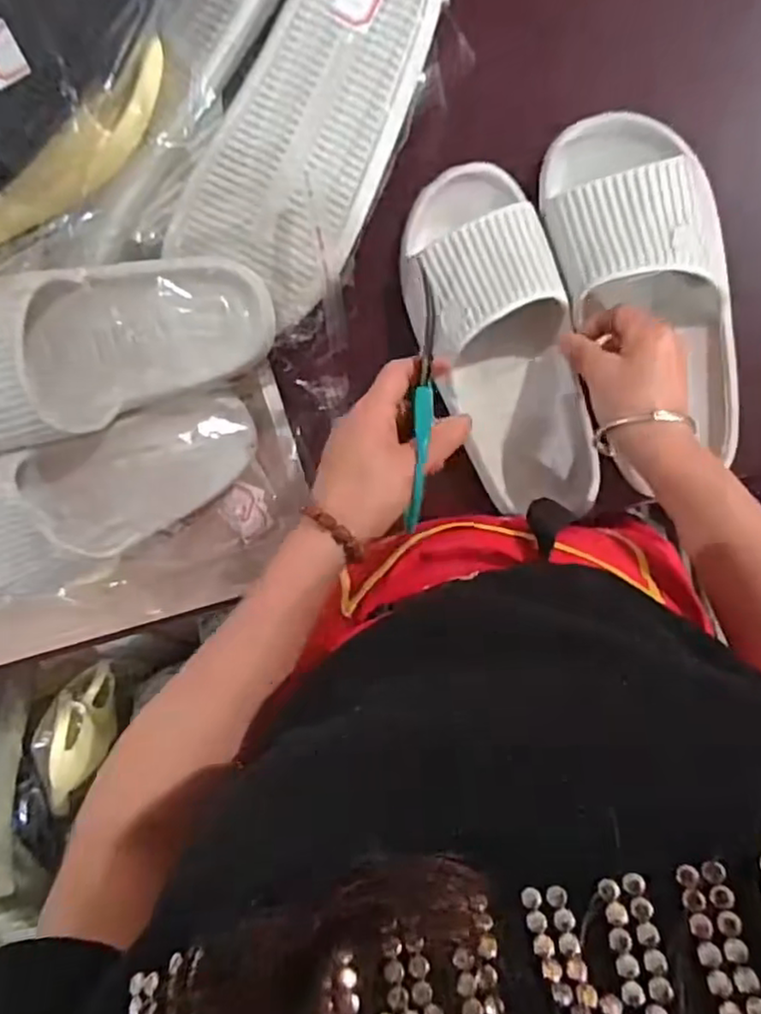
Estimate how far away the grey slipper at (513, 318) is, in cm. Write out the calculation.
Edge pixels: (460, 166), (576, 514)
Physical size parallel to the image plane ≈ 26.3 cm
Apparent size = √((576 - 460)² + (514 - 166)²) = 367 px
Focal length ≈ 670 px
Depth = focal length · physical size / apparent size = 670 · 26.3 / 367 = 48.0 cm
